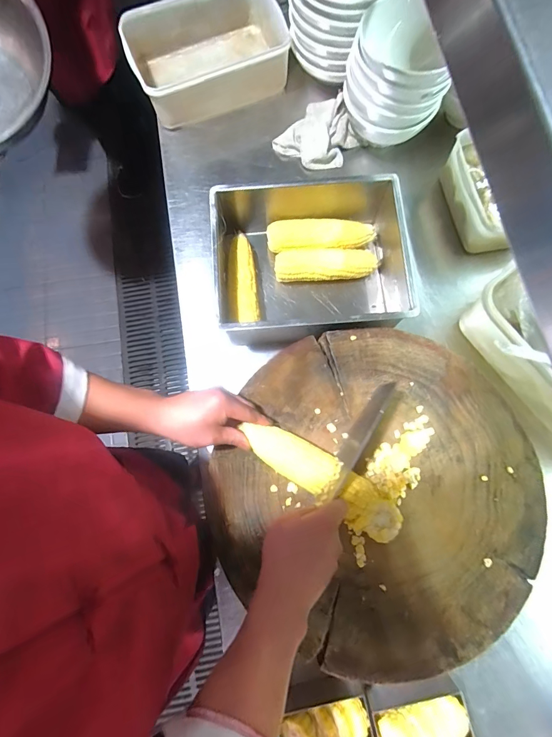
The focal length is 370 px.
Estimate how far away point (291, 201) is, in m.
0.556
